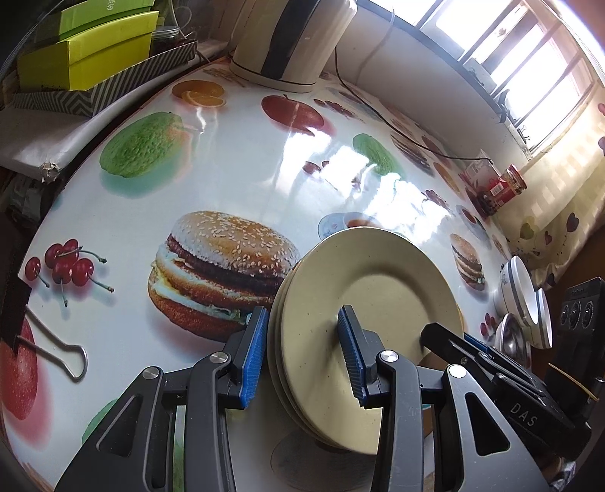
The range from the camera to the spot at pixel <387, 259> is 0.153 metres.
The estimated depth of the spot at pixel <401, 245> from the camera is 0.158 metres.
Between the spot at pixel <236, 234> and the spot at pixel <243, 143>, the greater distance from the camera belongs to the spot at pixel <243, 143>.
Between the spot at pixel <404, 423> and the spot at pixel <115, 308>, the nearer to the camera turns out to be the spot at pixel <404, 423>.
